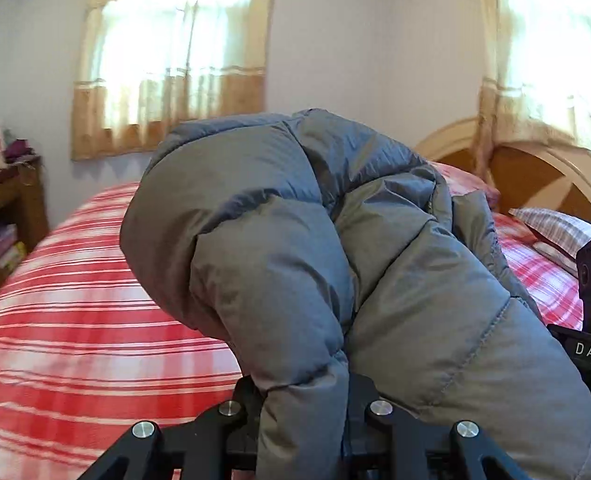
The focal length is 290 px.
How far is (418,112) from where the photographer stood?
68.82 inches

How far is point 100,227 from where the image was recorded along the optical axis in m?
0.69

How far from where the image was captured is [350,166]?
0.15 m

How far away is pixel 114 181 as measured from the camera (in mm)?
1814

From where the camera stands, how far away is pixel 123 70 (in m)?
1.52

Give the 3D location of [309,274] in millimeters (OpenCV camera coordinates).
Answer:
(5, 11, 97)

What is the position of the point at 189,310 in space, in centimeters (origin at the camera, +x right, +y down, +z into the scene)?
(-4.1, 2.6, 10.6)

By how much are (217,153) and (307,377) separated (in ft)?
0.29

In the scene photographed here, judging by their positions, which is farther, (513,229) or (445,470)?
(513,229)

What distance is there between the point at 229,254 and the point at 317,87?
2.28m

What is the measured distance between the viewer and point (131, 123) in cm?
169.6

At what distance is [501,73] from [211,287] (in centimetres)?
167.4

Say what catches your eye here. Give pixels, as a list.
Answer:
- grey quilted puffer jacket (347, 254)
- wooden headboard (548, 179)

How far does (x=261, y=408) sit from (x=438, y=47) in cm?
213.4

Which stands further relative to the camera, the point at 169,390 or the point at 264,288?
the point at 169,390

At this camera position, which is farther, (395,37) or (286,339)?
(395,37)

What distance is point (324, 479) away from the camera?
0.06 m

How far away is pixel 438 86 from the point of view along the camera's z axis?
5.023ft
